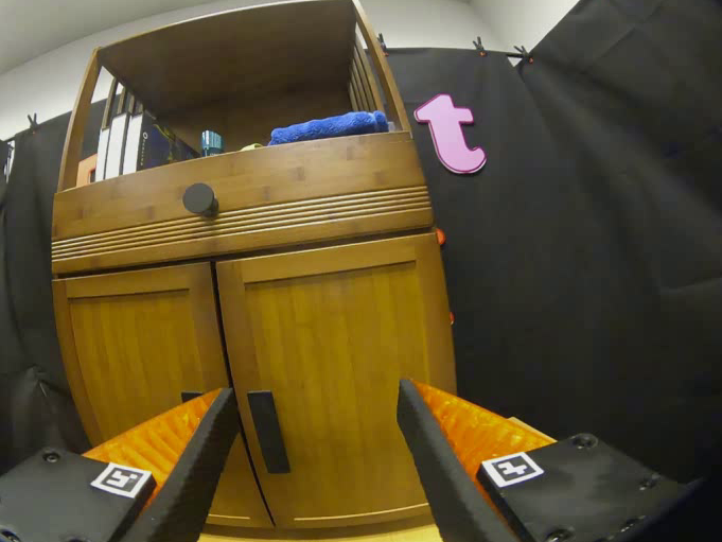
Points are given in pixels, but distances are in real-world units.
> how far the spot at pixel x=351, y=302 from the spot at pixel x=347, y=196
16 centimetres
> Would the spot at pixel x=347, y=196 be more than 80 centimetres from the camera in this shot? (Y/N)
N
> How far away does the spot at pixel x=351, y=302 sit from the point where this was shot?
42 centimetres
